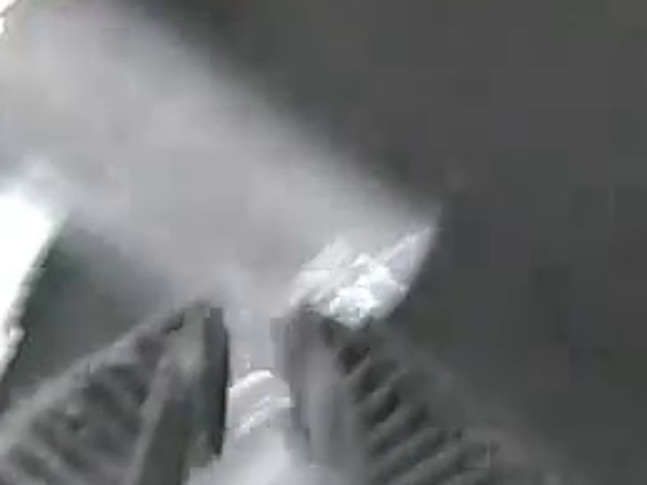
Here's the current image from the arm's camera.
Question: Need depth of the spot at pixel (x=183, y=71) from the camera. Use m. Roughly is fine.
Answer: 0.21 meters

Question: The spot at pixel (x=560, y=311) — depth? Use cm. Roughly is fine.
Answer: 24 centimeters

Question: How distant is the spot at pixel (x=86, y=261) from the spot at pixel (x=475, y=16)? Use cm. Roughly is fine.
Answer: 9 centimeters

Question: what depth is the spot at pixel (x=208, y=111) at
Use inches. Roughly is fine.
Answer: 8 inches

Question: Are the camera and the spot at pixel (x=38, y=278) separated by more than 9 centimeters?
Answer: yes

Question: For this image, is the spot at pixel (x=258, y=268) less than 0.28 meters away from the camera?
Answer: yes

